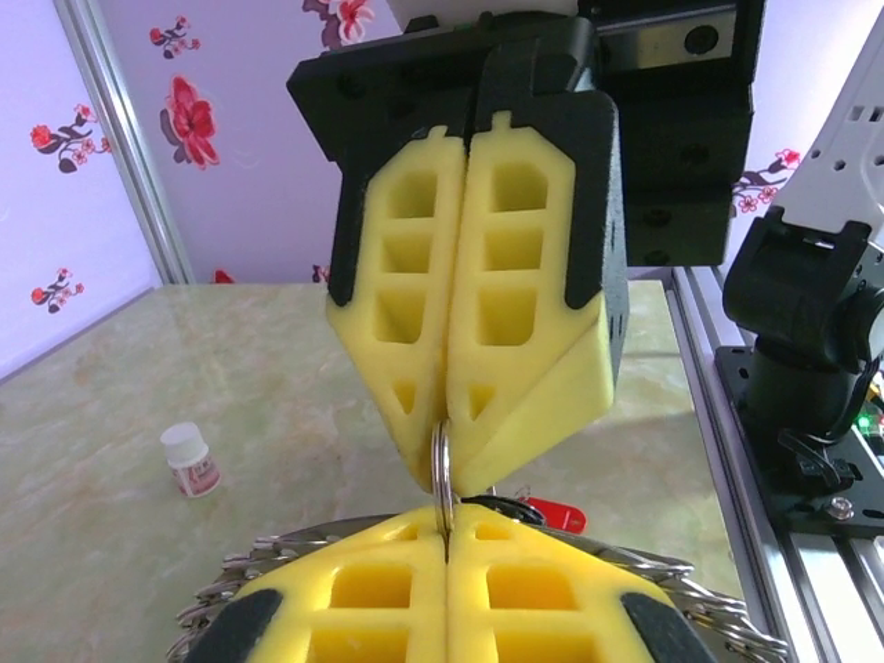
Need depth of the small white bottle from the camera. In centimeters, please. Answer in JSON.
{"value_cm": 39.0}
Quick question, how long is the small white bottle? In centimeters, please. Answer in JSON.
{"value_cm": 5.5}
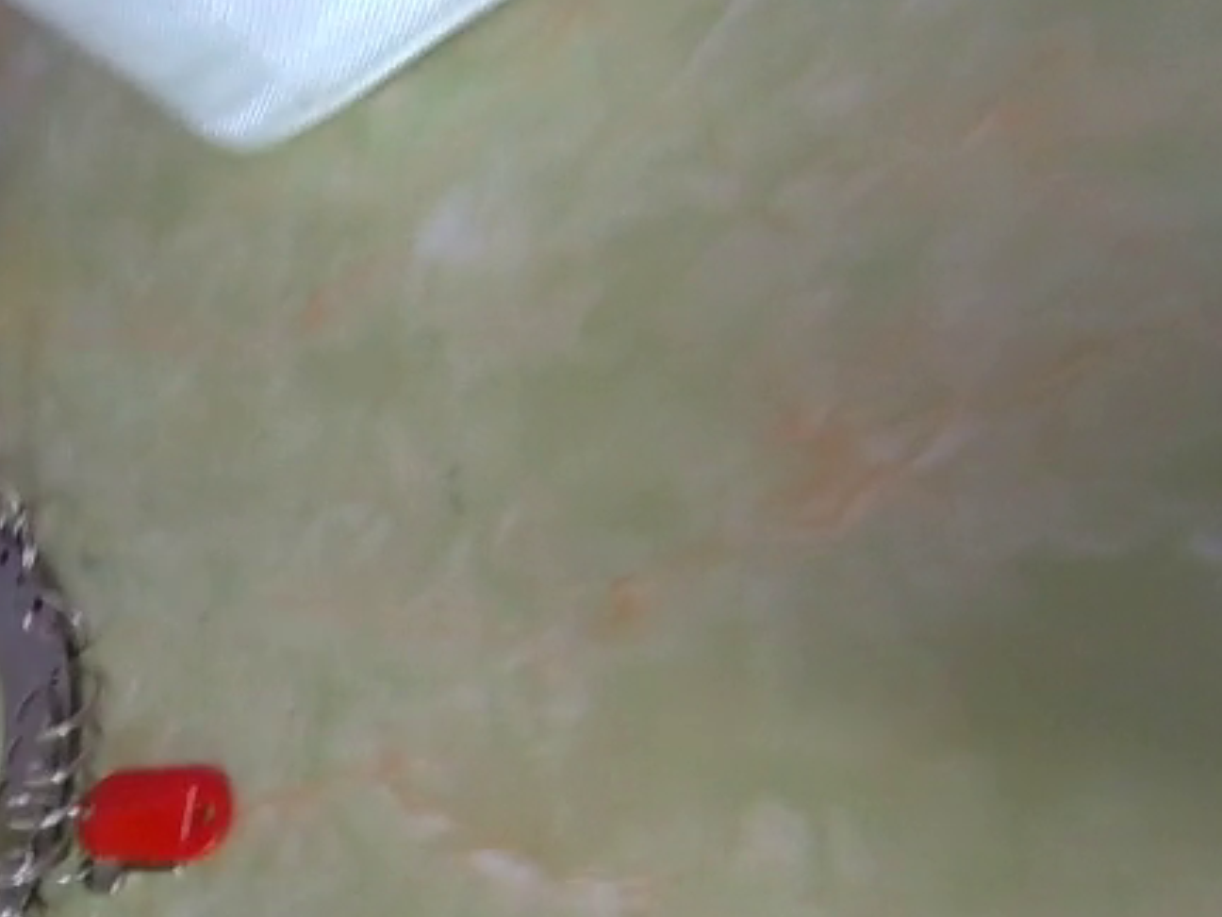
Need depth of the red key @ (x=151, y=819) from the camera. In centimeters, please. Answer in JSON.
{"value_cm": 26.1}
